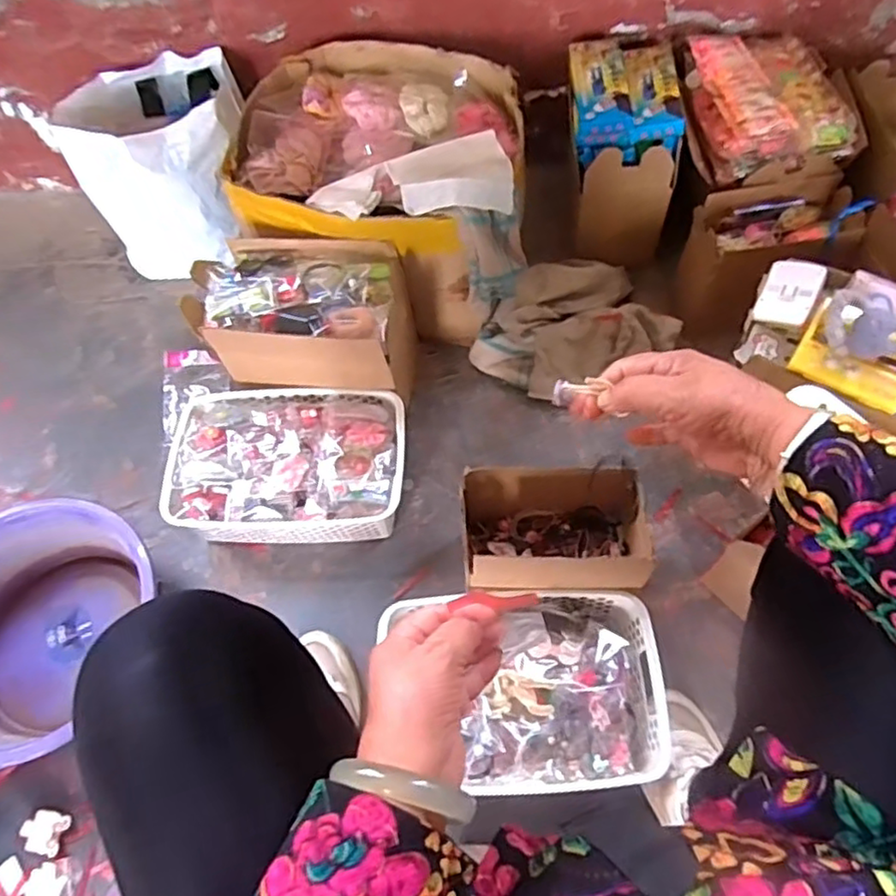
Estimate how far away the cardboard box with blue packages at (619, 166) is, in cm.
100.1
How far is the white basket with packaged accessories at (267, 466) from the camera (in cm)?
87.0
